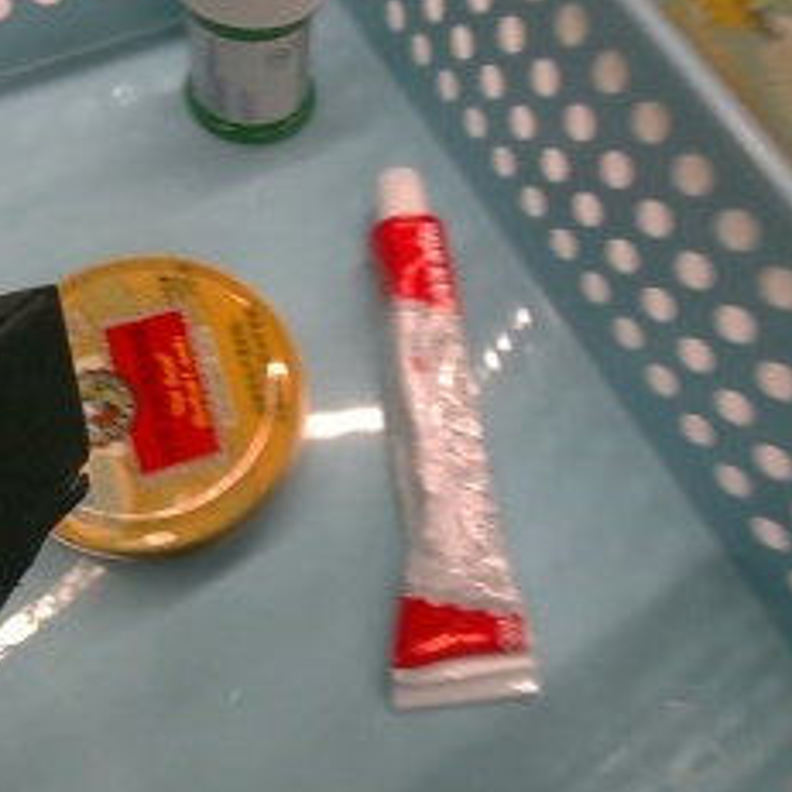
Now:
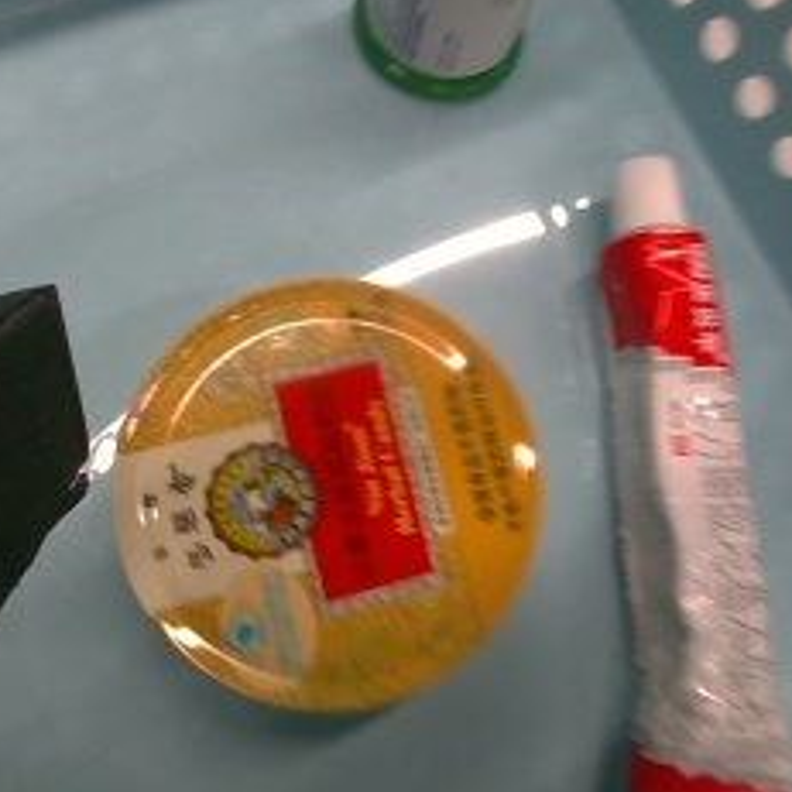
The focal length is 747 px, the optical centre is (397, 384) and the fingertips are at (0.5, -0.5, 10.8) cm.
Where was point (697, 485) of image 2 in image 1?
[433, 391]
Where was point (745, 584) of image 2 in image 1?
[472, 460]
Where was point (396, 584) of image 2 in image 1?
[192, 461]
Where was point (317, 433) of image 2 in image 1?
[135, 361]
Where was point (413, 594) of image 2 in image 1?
[205, 468]
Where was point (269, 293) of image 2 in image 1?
[100, 267]
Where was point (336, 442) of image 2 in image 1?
[150, 366]
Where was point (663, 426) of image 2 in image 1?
[406, 351]
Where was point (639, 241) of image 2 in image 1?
[388, 225]
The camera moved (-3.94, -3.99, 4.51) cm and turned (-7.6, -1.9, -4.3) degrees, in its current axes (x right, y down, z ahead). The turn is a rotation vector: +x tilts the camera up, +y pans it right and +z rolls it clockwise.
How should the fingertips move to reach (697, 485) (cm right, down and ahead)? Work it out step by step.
Same point in image 1: (433, 391)
Lens distortion: small
With the camera's turn undone = (433, 391) rotated by (7.6, 1.9, 4.3) degrees = (461, 295)
Disparity in x = 461 − 697 = -236 px
Pixels from centre = 461 − 397 = 64 px
Depth = (focal length × move right − pixels from centre × move ahead) ÷ disparity = (747 × (-3.94) − 64 × 4.51) ÷ (-236) = (-2943.18 − 288.64) ÷ (-236) = -3231.82 ÷ (-236) = 13.7 cm
Right of the camera = (x − centre x) × depth ÷ focal length = (697 − 397) × 13.7 ÷ 747 = 5.5 cm
Down from the camera = (y − centre y) × depth ÷ focal length = (485 − 384) × 13.7 ÷ 747 = 1.9 cm
From the fingertips = (right, down, depth) − fingertips = (5.5, 1.9, 13.7) − (0.5, -0.5, 10.8) = (5.0, 2.4, 2.9) cm
Between the fingers? no
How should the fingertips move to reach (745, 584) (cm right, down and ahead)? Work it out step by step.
Same point in image 1: (472, 460)
Lens distortion: small
With the camera's turn undone = (472, 460) rotated by (7.6, 1.9, 4.3) degrees = (494, 367)
Disparity in x = 494 − 745 = -251 px
Pixels from centre = 494 − 397 = 97 px
Depth = (focal length × move right − pixels from centre × move ahead) ÷ disparity = (747 × (-3.94) − 97 × 4.51) ÷ (-251) = (-2943.18 − 437.47) ÷ (-251) = -3380.65 ÷ (-251) = 13.5 cm
Right of the camera = (x − centre x) × depth ÷ focal length = (745 − 397) × 13.5 ÷ 747 = 6.3 cm
Down from the camera = (y − centre y) × depth ÷ focal length = (584 − 384) × 13.5 ÷ 747 = 3.6 cm
From the fingertips = (right, down, depth) − fingertips = (6.3, 3.6, 13.5) − (0.5, -0.5, 10.8) = (5.8, 4.1, 2.7) cm
Between the fingers? no
